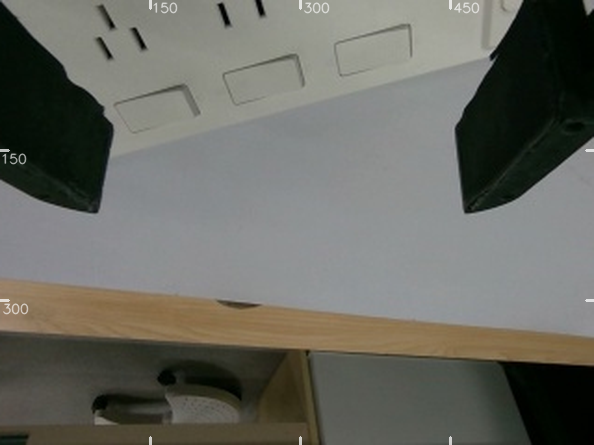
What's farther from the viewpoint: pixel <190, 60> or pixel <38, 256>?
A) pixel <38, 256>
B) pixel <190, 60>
A
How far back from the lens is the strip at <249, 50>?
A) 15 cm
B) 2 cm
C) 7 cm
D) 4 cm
A
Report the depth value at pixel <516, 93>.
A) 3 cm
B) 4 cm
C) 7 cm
C
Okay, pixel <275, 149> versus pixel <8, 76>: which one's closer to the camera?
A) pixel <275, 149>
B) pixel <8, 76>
B
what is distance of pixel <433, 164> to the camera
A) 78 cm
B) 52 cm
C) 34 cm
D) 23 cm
D
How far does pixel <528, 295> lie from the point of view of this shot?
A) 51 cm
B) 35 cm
B
